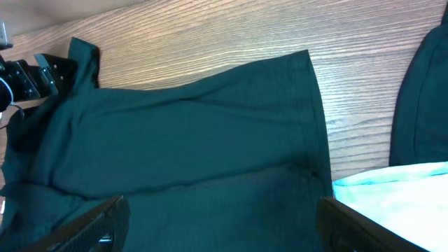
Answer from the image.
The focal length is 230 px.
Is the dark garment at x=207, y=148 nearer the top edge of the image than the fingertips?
yes

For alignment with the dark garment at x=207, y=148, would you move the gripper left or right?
left

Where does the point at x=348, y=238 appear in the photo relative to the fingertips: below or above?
below

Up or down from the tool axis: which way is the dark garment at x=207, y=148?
down

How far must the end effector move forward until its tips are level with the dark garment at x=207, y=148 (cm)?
23.9

